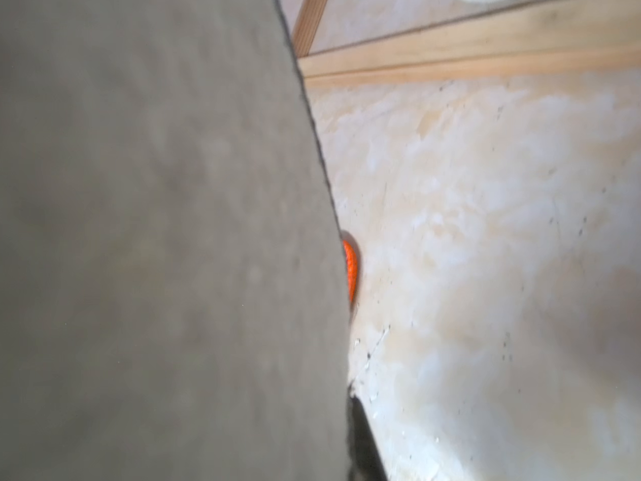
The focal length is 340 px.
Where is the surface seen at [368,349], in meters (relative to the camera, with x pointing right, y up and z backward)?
(0.032, -0.067, -0.229)

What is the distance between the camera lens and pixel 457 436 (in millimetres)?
172

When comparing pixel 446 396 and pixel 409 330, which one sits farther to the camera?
pixel 409 330

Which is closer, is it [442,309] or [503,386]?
[503,386]

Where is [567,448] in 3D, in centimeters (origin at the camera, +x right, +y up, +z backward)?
(9.9, -7.7, -13.6)

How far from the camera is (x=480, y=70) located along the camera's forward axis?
193 millimetres

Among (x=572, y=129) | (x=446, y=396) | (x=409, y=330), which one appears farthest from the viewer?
(x=409, y=330)

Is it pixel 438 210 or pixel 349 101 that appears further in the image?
pixel 349 101

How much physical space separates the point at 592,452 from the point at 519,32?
0.166 metres

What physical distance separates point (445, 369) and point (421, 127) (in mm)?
147

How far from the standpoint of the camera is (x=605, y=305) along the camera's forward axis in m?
0.135

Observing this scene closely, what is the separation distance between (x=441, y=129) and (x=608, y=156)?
9.5 centimetres

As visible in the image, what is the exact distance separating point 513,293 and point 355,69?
19.9 cm

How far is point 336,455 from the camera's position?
0.232ft

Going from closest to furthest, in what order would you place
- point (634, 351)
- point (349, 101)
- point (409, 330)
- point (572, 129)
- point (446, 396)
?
1. point (634, 351)
2. point (572, 129)
3. point (446, 396)
4. point (409, 330)
5. point (349, 101)

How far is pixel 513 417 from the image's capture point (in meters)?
0.153

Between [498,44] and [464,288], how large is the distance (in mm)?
118

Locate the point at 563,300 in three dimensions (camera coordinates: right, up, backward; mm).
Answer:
(106, -24, -147)

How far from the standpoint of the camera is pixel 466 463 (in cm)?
16.5

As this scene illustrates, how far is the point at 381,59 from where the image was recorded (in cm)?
23.8

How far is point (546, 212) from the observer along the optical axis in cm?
15.8

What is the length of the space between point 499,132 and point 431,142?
0.046 metres

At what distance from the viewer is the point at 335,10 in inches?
14.70
